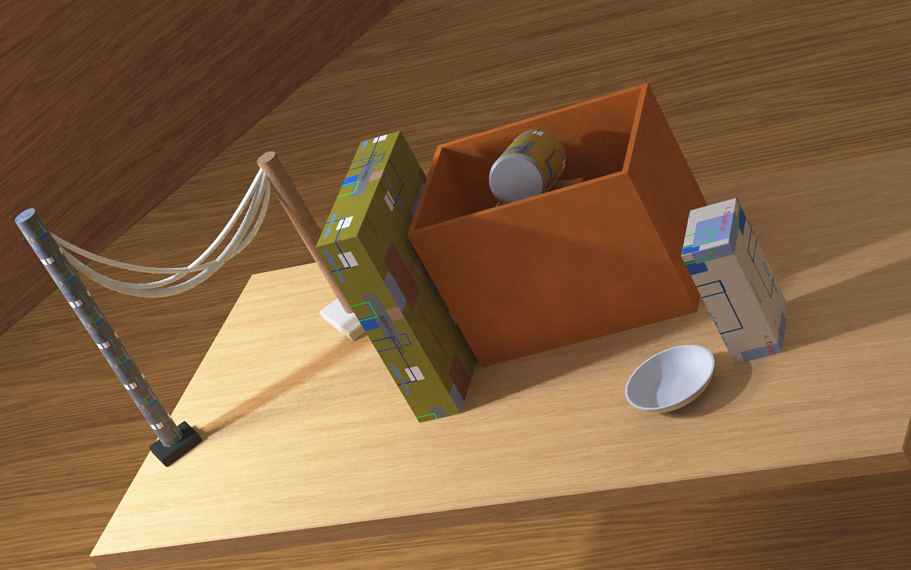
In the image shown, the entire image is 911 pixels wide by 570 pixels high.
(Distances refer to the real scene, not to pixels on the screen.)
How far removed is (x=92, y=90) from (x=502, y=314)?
250.9cm

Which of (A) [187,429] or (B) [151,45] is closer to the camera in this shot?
(A) [187,429]

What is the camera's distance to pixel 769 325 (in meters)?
2.927

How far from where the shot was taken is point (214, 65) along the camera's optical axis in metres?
5.632

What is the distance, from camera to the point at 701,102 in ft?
16.033

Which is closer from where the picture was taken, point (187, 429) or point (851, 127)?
point (187, 429)

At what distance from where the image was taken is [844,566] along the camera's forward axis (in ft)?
11.901

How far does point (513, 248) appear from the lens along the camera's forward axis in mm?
3085

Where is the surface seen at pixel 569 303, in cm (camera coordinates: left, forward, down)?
(-14.2, 312.1, 2.3)

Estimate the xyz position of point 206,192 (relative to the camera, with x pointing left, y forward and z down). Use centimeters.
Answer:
(55.5, 555.6, -20.5)

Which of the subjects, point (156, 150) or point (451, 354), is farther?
point (156, 150)

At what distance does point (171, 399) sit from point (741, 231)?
2185 millimetres

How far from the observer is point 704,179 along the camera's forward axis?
4.654m

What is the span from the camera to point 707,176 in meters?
4.659

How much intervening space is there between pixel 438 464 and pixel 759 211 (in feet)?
1.756

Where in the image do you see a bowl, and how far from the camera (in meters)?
(670, 379), 2.996 meters

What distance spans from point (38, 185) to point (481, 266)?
8.238 ft

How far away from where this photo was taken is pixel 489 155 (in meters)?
3.243
